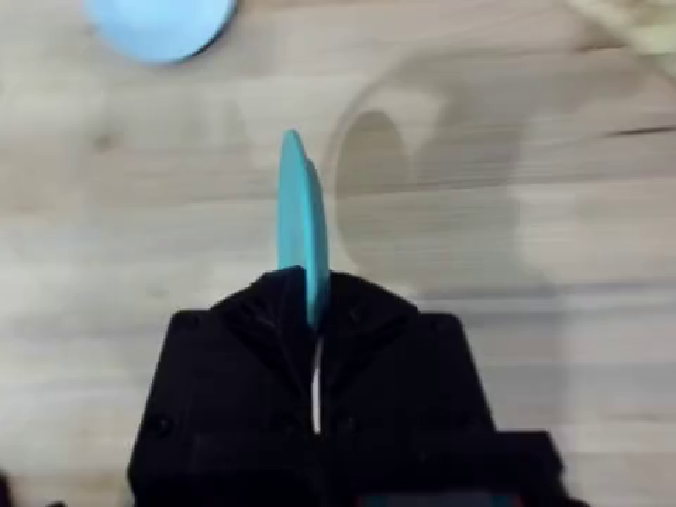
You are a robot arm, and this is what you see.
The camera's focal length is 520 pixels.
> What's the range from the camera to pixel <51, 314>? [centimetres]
about 44.3 cm
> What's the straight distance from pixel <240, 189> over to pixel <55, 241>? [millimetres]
about 169 mm
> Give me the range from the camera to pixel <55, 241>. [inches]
about 16.8 in
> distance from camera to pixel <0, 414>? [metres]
about 0.470 m
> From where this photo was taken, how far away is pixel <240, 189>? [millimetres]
about 405 mm
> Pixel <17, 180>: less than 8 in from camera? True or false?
false
